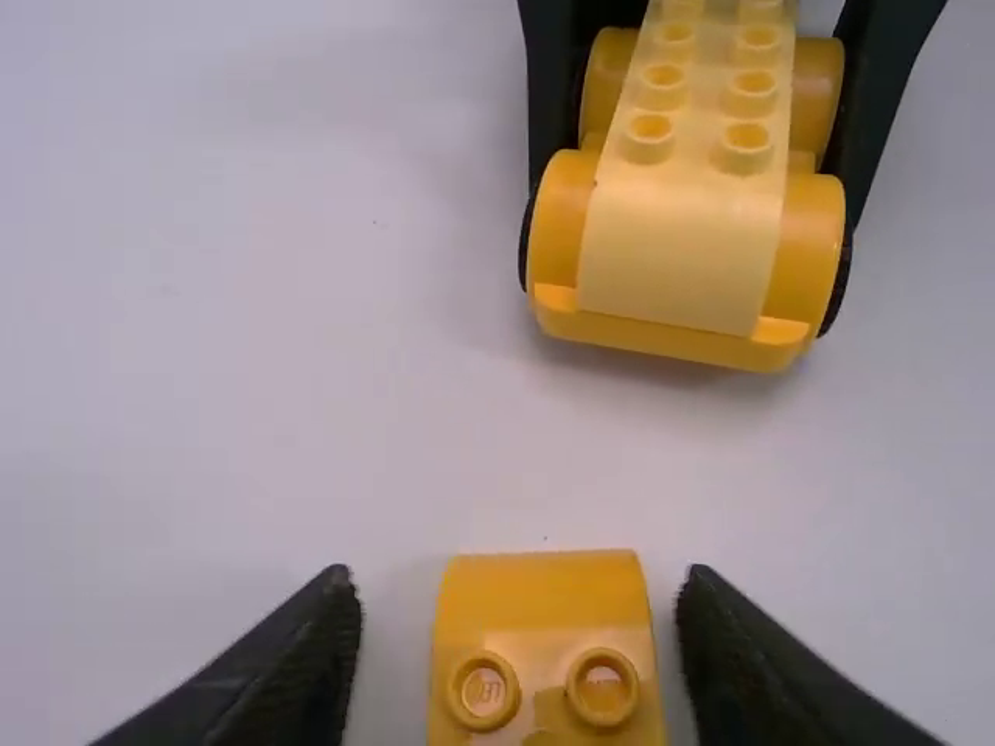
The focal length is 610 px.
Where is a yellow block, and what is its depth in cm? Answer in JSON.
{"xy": [544, 656], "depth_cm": 8.2}
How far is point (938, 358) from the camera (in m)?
0.129
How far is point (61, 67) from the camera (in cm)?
22.7
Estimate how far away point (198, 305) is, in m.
0.156
